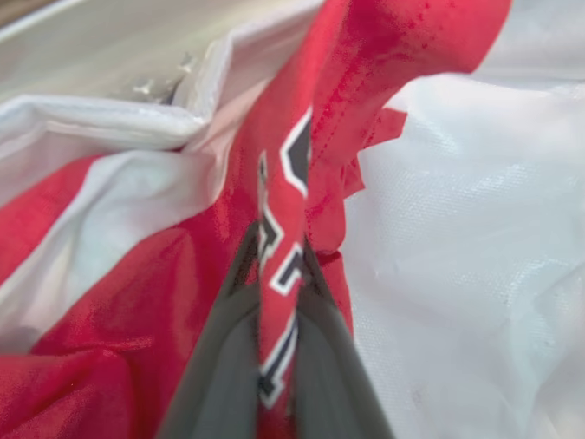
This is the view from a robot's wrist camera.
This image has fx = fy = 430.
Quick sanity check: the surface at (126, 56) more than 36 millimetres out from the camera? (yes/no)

Yes

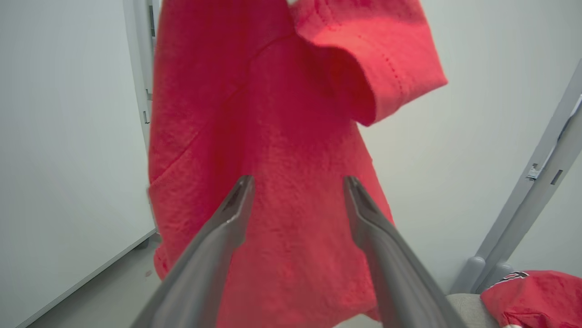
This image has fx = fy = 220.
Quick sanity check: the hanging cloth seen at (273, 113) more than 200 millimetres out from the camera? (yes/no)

No

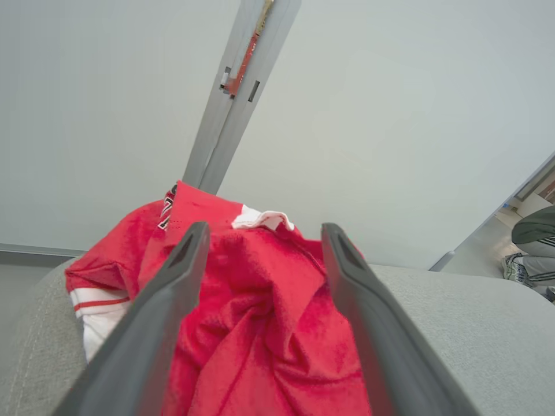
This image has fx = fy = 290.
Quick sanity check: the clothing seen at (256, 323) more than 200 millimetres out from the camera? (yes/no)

No

